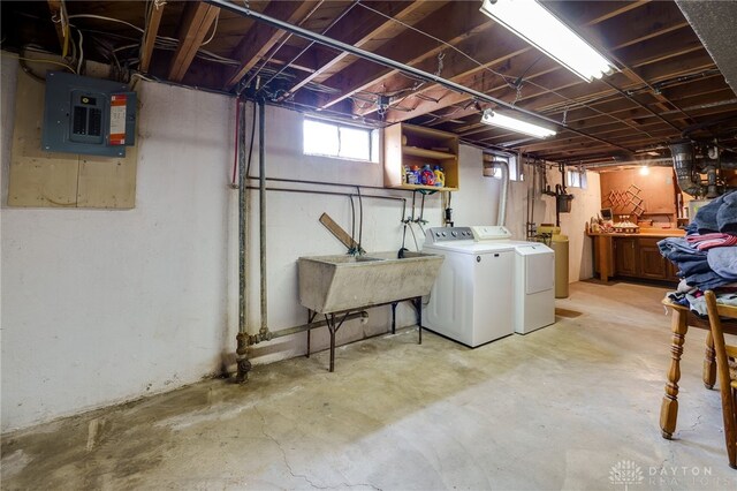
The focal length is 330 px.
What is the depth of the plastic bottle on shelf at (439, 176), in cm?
374.4
